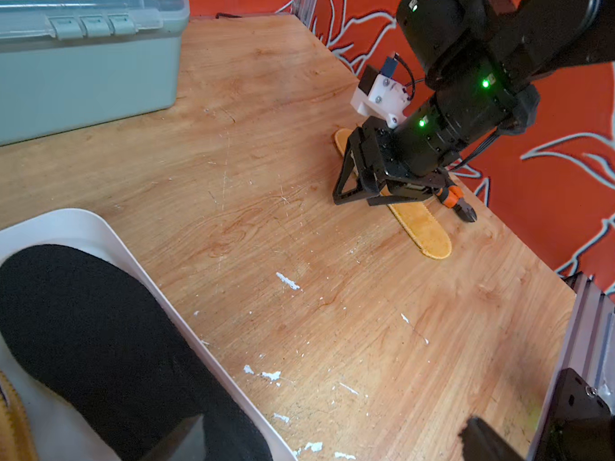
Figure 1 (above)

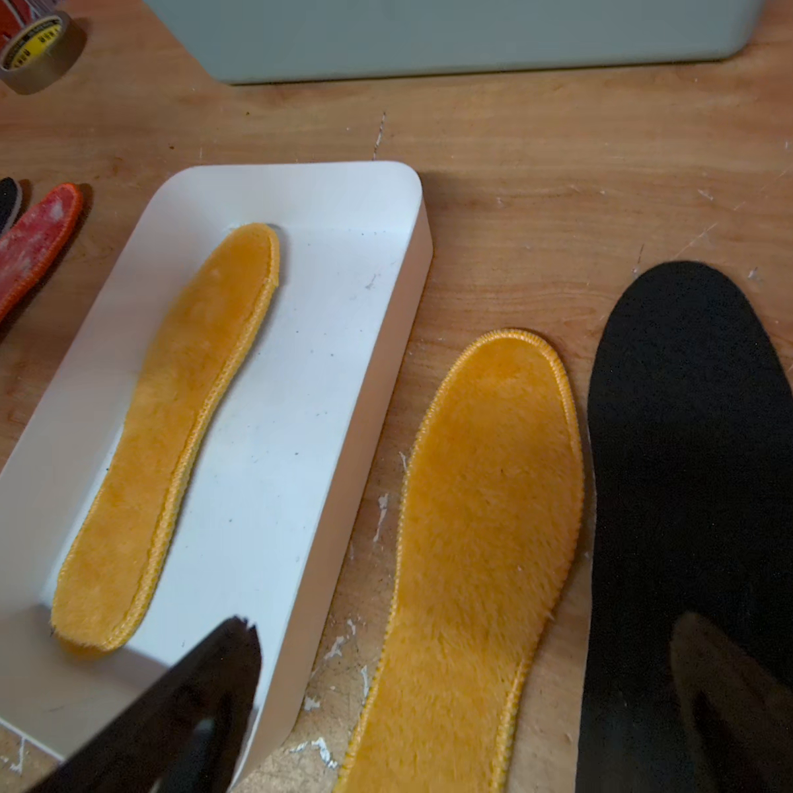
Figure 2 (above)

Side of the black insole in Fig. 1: left.
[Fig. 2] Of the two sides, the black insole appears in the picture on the right.
